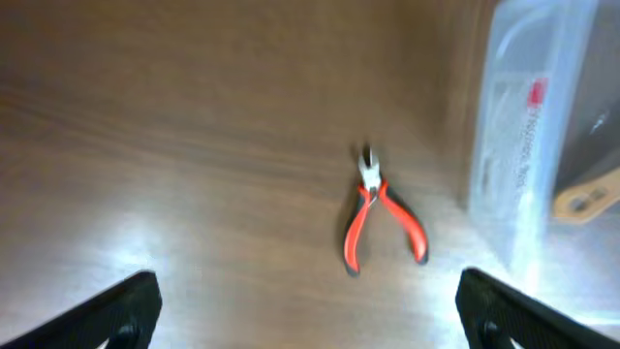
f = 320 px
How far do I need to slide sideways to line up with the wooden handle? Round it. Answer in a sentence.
The lateral move that lines the hand up with the wooden handle is 20 centimeters to the right.

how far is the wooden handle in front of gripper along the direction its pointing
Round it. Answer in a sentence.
Moving straight along its axis, the tool tip reaches the level of the wooden handle after 12 centimeters.

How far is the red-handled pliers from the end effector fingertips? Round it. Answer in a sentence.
The distance from the fingertips to the red-handled pliers is 16 centimeters.

